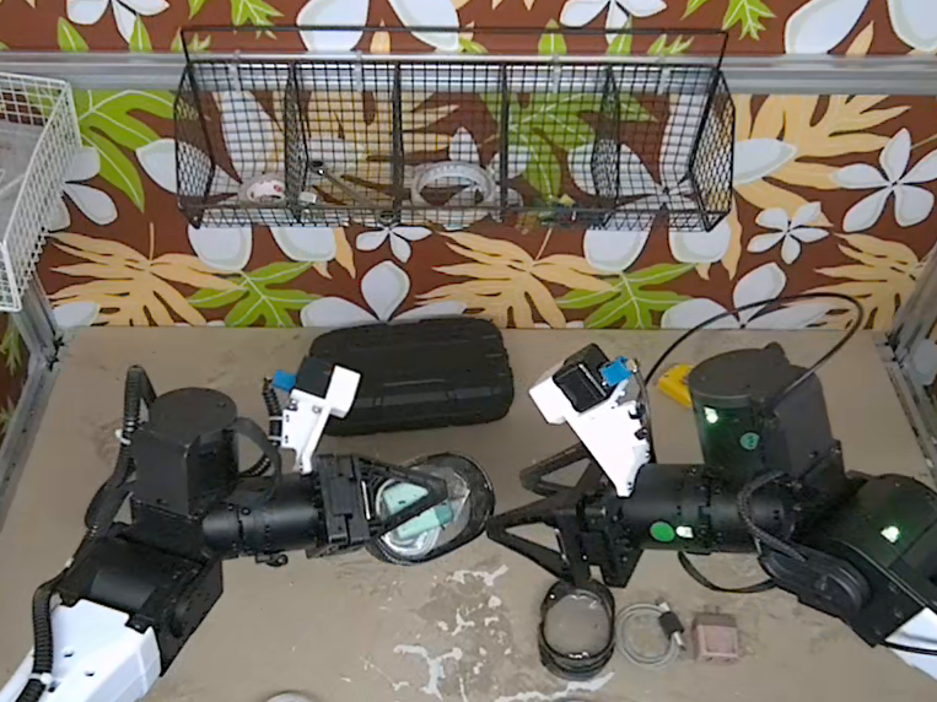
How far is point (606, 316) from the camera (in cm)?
125.0
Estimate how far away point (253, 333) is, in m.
1.255
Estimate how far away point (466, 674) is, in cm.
93.0
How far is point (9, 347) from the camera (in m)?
1.194
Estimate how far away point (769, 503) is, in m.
0.531
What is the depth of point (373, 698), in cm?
92.0
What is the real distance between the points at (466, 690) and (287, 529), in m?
0.375
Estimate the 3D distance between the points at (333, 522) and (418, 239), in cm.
62.0
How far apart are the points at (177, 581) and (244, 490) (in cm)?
9.3
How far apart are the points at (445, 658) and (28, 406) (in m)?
0.685
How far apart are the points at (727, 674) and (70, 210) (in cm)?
93.7
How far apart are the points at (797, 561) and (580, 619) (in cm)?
49.2
